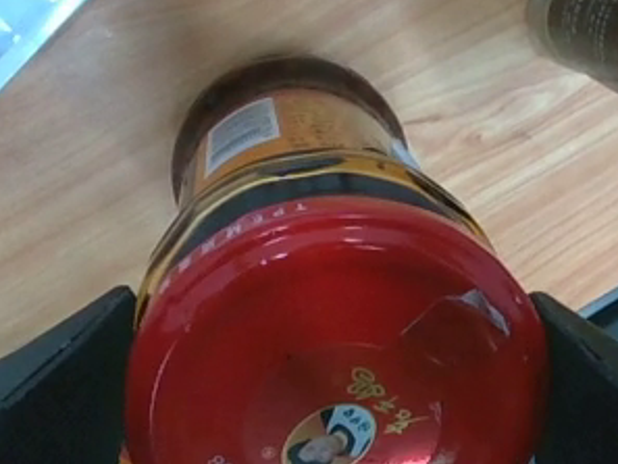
- Please report the distance between the lens and the spot at pixel (x=192, y=296).
- 4.4 in
- What's the z-distance of the spot at pixel (x=500, y=157) from the camera?
- 10.0 in
- the depth at the spot at pixel (x=340, y=148)?
- 5.6 in
